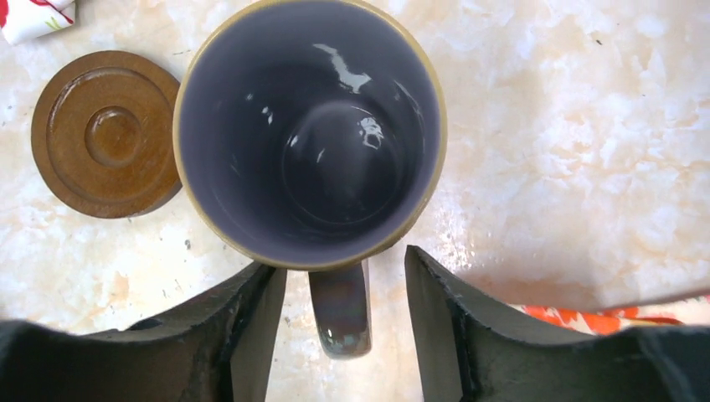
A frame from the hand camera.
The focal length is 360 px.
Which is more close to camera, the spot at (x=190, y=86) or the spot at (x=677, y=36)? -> The spot at (x=190, y=86) is in front.
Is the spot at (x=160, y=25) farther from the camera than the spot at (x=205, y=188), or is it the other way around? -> The spot at (x=160, y=25) is further.
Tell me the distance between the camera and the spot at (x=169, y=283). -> 242 millimetres from the camera.
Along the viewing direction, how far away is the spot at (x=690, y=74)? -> That's 221 millimetres.
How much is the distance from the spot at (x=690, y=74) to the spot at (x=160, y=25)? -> It's about 342 millimetres.
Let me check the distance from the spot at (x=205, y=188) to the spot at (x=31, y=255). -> My estimate is 225 millimetres.
